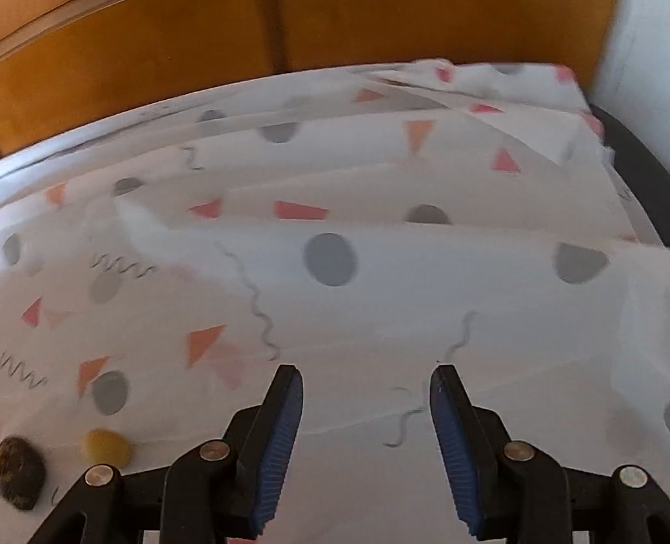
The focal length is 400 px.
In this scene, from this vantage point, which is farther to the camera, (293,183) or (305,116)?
(305,116)

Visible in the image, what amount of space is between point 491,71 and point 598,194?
13.8 centimetres

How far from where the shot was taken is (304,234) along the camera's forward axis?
224 millimetres

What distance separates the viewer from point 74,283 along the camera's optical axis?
0.266m

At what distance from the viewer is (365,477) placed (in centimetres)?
17.7

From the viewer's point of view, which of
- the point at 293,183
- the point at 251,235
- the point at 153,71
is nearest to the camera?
the point at 251,235

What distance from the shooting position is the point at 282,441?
9.1cm

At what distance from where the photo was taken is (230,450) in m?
0.078

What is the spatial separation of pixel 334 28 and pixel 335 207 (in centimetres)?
19.7

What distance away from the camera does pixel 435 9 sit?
1.041 feet

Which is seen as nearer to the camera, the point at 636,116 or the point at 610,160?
the point at 610,160

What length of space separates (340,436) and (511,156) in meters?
0.237

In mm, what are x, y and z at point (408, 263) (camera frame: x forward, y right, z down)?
(208, 39, -5)

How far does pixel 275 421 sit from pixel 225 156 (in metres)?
0.241

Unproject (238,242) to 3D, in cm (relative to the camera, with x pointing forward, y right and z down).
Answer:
(24.0, -6.0, -1.8)

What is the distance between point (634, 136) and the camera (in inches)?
13.14

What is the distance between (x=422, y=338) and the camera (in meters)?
0.212
